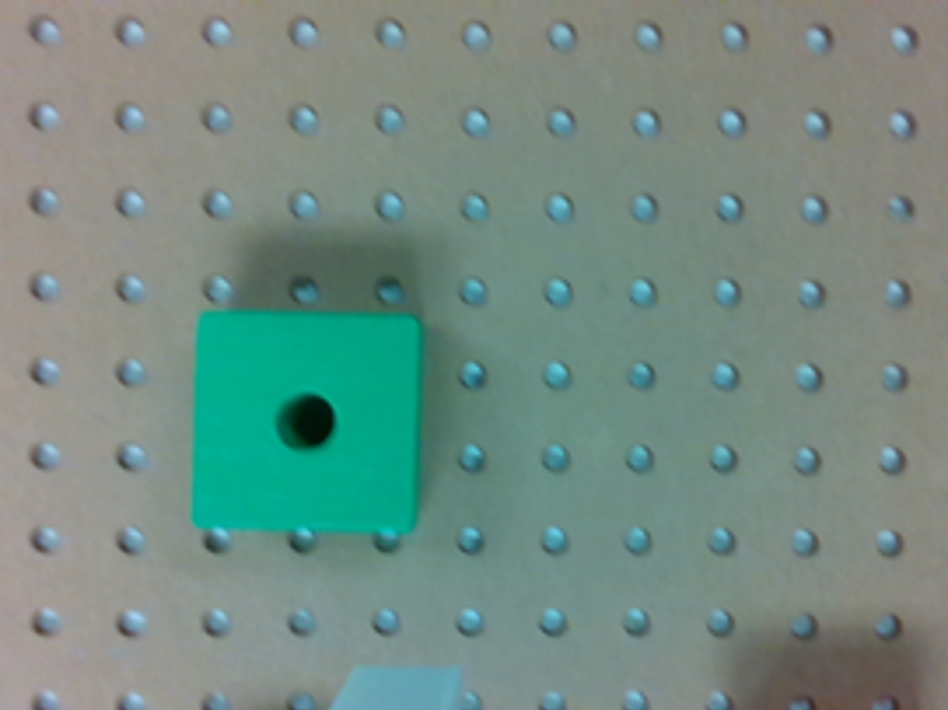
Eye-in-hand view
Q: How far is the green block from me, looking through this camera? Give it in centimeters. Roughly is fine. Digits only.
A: 31
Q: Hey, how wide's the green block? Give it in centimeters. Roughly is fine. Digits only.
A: 6
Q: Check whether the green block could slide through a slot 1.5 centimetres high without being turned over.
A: No
